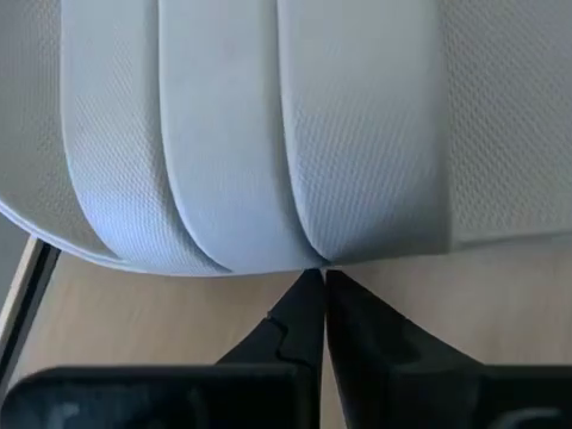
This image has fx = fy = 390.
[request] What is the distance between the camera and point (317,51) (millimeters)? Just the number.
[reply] 90
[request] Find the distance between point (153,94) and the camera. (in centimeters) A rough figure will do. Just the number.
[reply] 10
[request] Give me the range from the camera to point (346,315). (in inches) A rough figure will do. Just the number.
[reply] 3
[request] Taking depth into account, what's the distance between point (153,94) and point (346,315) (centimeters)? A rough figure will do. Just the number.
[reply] 7
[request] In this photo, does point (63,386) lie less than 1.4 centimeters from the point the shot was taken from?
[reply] no
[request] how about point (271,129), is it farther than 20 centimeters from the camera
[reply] no
